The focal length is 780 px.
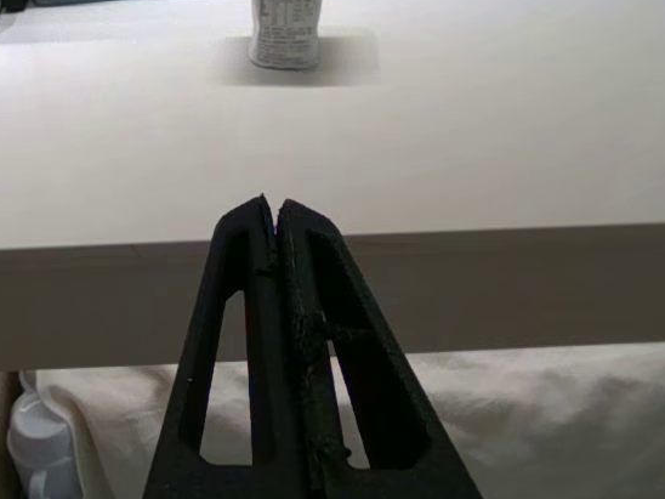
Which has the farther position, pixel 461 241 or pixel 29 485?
pixel 29 485

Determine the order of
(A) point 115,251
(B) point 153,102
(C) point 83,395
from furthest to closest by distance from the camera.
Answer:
(C) point 83,395 → (B) point 153,102 → (A) point 115,251

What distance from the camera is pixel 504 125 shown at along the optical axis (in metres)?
0.475

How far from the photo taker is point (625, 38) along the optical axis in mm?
564

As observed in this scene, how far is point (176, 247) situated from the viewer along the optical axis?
0.382 m

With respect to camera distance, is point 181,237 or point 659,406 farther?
point 659,406

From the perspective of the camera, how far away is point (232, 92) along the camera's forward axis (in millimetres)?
485

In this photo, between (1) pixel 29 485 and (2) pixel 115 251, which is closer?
(2) pixel 115 251

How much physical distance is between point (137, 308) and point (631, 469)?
1.747ft

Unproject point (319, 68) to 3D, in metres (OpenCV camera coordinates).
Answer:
(-0.011, -0.115, 0.514)

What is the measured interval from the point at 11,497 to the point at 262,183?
19.16 inches

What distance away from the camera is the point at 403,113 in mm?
478

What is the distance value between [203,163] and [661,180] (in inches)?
9.51

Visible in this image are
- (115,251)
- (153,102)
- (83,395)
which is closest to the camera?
(115,251)

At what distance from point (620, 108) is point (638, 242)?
4.21 inches

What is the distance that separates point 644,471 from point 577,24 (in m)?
0.413

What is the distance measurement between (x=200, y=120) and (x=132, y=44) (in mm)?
108

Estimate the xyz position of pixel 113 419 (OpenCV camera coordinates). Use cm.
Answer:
(-19.5, 15.1, 68.0)

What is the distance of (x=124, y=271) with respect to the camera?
38.7cm

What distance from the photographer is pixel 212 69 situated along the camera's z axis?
50.5 centimetres

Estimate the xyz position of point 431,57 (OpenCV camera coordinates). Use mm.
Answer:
(61, -124, 531)

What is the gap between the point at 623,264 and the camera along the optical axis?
1.429 ft

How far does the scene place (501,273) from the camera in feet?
1.399
